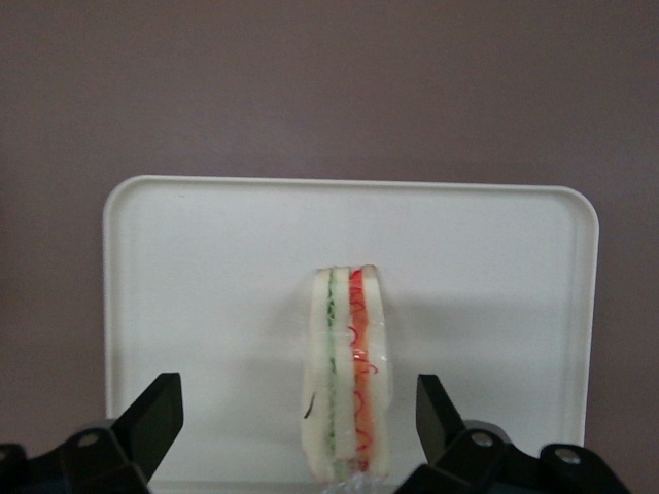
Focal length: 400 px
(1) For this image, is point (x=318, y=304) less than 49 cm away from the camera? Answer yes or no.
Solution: Yes
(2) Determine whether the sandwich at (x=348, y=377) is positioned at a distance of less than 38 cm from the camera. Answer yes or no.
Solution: Yes
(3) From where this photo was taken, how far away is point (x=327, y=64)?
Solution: Around 30.9 cm
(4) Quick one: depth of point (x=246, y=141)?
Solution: Around 31.2 cm
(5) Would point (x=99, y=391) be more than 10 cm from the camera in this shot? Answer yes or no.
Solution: Yes
